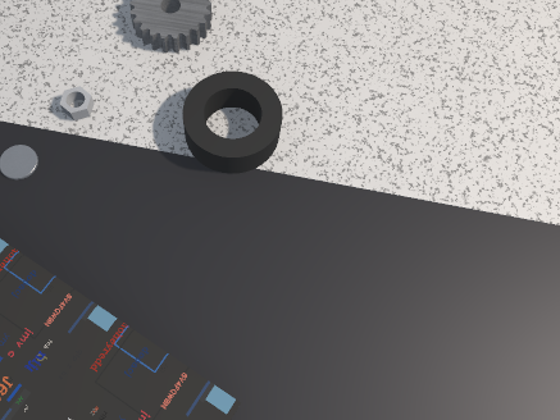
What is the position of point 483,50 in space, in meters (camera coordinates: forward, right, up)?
(0.359, 0.125, 0.098)

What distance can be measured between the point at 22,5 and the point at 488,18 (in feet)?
0.967

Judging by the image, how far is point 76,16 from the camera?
34.3 cm

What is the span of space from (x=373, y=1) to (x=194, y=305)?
0.742ft

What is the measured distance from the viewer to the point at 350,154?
12.71 inches

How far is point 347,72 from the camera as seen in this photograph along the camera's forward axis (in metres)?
0.344

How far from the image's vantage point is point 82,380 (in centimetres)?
24.6

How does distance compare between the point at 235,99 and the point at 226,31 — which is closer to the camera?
the point at 235,99

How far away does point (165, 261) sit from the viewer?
0.288m

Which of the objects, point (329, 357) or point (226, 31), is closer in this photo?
point (329, 357)

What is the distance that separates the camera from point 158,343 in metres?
0.271

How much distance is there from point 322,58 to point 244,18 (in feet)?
0.184

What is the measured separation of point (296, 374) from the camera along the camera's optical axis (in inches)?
10.73

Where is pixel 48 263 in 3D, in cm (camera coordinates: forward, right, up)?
(28.1, -12.2, -2.8)

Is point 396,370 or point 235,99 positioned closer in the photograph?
point 396,370

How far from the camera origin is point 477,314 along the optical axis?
294mm

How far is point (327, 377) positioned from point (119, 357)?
101 mm
